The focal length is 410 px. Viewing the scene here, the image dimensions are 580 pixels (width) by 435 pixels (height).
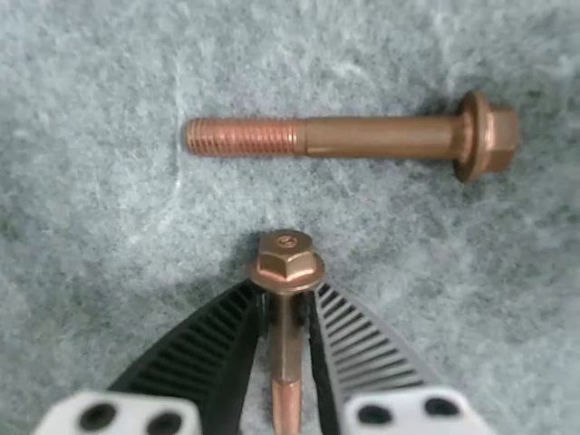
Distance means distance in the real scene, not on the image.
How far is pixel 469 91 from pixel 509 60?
0.038 feet

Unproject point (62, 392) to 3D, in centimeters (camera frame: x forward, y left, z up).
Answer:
(13.3, 7.4, -5.7)

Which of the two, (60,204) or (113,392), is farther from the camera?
(60,204)

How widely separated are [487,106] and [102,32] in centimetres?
8.1

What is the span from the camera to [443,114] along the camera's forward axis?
3.59 inches

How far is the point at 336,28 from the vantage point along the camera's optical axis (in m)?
0.085

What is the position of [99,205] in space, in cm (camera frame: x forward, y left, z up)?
(10.5, 4.9, 0.3)

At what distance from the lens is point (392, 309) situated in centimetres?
11.3

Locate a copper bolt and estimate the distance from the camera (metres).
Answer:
[287,261], 0.090 metres

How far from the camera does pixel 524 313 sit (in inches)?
4.39

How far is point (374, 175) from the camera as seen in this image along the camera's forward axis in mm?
98

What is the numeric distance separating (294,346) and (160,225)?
0.047 metres

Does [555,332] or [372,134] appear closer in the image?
[372,134]

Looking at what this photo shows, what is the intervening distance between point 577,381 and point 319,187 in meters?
0.098

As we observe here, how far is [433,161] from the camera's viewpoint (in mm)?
96

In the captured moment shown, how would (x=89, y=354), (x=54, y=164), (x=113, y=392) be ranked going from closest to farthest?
(x=113, y=392), (x=54, y=164), (x=89, y=354)

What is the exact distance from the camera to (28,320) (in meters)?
0.121

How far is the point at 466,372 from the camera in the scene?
0.121m
